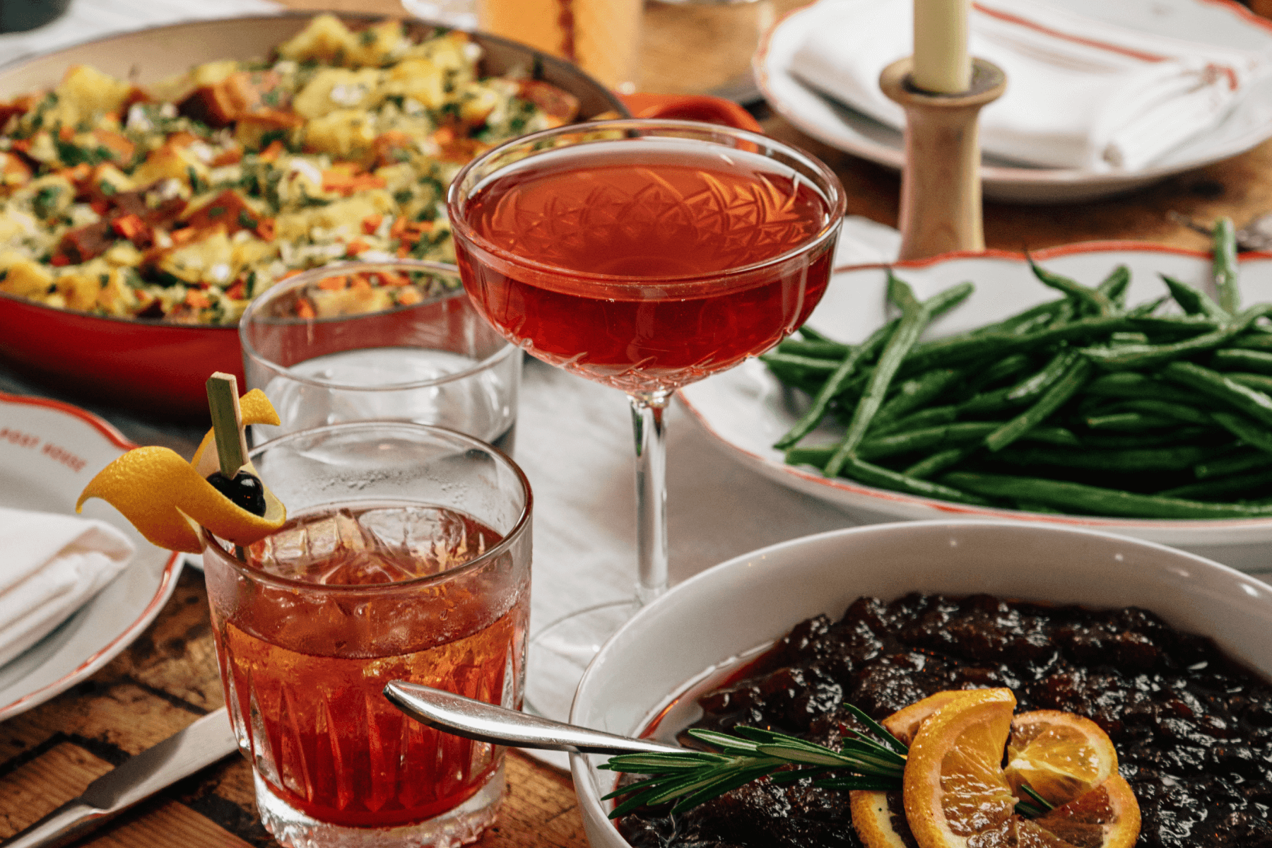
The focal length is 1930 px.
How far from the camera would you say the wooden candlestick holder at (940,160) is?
69.9 cm.

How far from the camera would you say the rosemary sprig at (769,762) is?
42.6 cm.

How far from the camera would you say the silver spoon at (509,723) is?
43.2 cm.

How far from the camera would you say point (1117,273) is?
65.9 cm.

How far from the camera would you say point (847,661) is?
47.6 cm.

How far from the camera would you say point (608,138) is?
54.7 cm.

